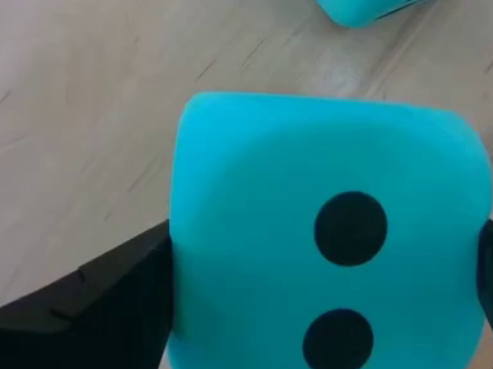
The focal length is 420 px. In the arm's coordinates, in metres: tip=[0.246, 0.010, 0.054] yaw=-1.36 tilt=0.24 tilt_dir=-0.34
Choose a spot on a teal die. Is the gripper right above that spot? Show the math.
Teal die: pixel (327, 248)
Spot straight below the gripper: (330, 232)
Offset right in the image ≈ -0.005 m
Offset up in the image ≈ 0.002 m
Image right, in the arm's axes = (cos(yaw), sin(yaw)) = (cos(-1.36), sin(-1.36)) = (0.209, -0.978)
Image up, in the arm's axes = (-sin(yaw), cos(yaw)) = (0.978, 0.209)
Move = offset right * image right + offset up * image up = -0.005 * (0.209, -0.978) + 0.002 * (0.978, 0.209) = (0.001, 0.005) m
Target = tip + move = (0.246, 0.010) + (0.001, 0.005) = (0.247, 0.015) m
Distance to move = sqrt(0.001^2 + 0.005^2) = 0.005 m
Lined up (within 0.02 m)? 0.005 < 0.02, so yes
